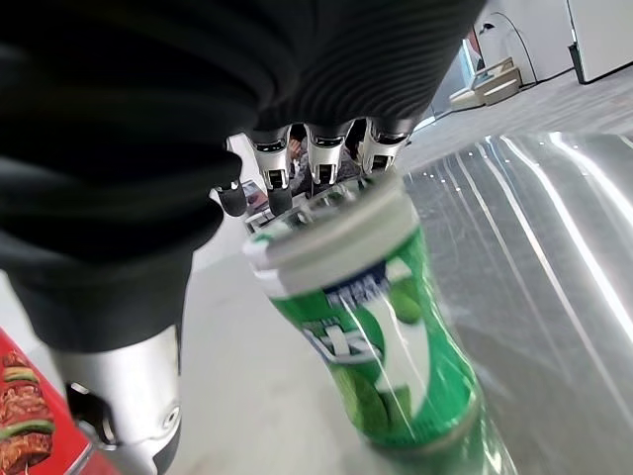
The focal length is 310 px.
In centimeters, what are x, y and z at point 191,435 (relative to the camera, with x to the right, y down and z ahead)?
(-7.4, 12.6, 21.4)

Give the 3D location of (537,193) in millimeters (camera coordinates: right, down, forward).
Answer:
(231, -56, 300)

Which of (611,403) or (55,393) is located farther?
(55,393)

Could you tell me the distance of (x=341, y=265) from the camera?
104 millimetres

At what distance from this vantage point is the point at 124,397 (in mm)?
70

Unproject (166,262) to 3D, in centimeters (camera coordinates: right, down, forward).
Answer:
(-2.7, 0.2, 6.3)

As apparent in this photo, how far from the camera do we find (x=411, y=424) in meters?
0.130

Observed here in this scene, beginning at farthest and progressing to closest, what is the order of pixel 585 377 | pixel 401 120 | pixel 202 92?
pixel 585 377
pixel 401 120
pixel 202 92

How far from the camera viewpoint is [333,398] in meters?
0.185

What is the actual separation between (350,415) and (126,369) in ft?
0.354

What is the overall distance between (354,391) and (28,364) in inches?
7.92

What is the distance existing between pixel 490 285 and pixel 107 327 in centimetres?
22.6

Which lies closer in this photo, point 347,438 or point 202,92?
point 202,92

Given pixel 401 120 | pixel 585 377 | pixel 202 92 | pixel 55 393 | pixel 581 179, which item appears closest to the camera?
pixel 202 92

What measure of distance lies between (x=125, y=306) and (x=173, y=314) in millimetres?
12

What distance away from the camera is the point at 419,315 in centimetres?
11.8

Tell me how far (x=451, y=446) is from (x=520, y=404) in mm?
36

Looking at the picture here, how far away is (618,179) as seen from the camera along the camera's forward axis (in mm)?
254

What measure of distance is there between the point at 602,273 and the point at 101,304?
0.242 m

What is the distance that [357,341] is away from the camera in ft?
0.379

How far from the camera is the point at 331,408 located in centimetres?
17.9

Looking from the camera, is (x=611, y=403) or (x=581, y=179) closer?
(x=611, y=403)

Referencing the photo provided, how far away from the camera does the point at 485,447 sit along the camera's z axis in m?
0.125
